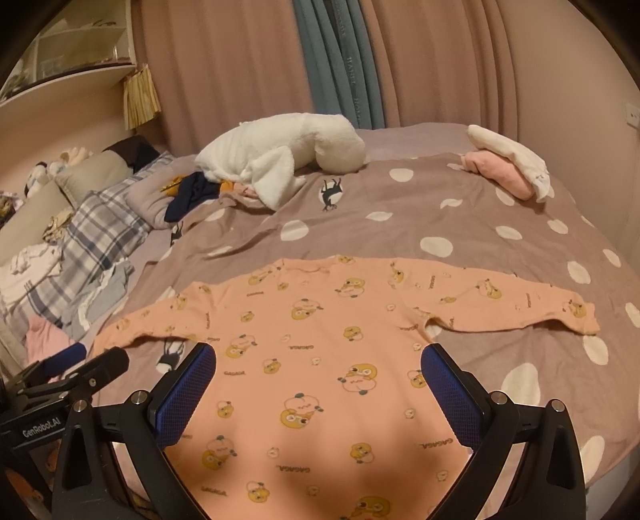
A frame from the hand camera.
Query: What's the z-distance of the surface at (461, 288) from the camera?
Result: About 13.5 in
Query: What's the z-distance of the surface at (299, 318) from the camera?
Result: About 14.2 in
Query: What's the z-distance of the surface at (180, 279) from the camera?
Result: About 20.3 in
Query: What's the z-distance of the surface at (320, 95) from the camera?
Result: About 43.3 in
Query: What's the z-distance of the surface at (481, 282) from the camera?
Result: About 13.4 in
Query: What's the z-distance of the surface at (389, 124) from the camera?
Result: About 44.6 in
